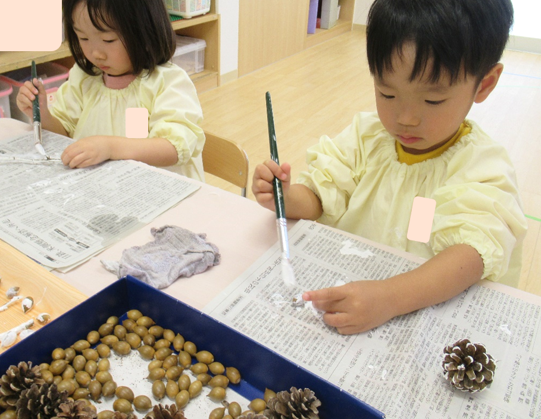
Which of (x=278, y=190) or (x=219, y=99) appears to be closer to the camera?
(x=278, y=190)

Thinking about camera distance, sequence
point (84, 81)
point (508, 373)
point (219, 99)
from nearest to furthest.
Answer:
1. point (508, 373)
2. point (84, 81)
3. point (219, 99)

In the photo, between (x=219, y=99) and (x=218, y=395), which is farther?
(x=219, y=99)

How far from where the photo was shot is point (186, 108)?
1050 mm

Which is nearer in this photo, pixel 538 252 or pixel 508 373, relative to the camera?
pixel 508 373

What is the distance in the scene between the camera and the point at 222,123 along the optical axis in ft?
7.99

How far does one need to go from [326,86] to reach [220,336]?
108 inches

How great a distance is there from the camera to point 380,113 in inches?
26.9

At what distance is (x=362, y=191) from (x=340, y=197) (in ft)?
0.13

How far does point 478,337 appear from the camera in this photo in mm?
544

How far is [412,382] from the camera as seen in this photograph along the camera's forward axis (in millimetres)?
485

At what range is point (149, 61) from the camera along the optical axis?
104cm

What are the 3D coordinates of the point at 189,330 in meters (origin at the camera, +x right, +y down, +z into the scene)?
(-0.09, 0.14, 0.53)

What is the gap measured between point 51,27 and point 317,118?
1532mm

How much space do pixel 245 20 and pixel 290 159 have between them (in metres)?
1.30

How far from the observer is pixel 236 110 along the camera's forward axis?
2.59 meters

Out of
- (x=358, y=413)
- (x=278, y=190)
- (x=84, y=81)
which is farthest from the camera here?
(x=84, y=81)

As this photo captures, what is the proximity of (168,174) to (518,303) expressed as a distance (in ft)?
1.96

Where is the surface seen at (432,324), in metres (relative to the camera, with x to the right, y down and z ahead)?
(0.19, 0.14, 0.56)

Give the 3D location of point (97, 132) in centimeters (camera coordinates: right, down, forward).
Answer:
(-43, -19, 113)

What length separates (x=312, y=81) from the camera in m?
3.10

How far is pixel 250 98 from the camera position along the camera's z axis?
108 inches

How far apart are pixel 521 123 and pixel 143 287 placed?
2.66 metres
